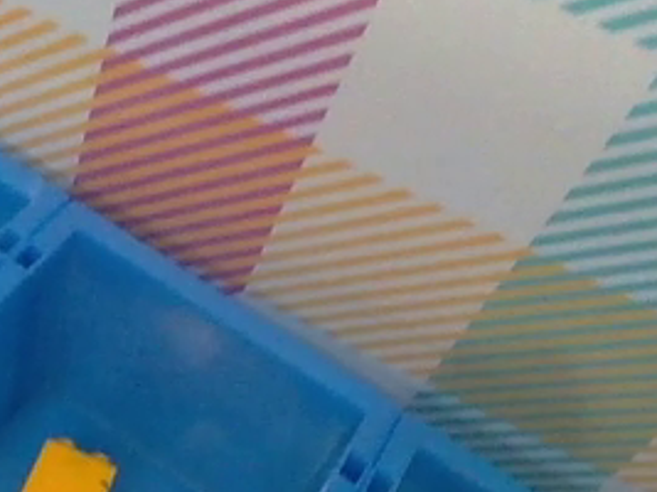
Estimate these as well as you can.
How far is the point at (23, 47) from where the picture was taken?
approximately 37.5 cm
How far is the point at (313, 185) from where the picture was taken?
approximately 38.1 cm
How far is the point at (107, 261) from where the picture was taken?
approximately 37.2 cm
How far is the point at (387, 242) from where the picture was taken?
approximately 38.8 cm
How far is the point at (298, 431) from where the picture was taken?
approximately 37.9 cm
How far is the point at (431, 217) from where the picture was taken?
approximately 37.5 cm
